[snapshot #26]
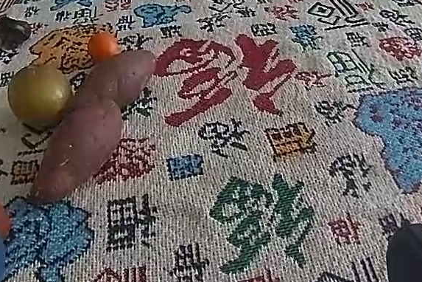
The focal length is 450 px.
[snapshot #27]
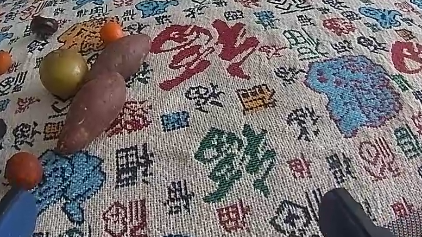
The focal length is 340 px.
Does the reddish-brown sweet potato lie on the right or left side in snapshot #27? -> left
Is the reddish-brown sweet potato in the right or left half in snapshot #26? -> left
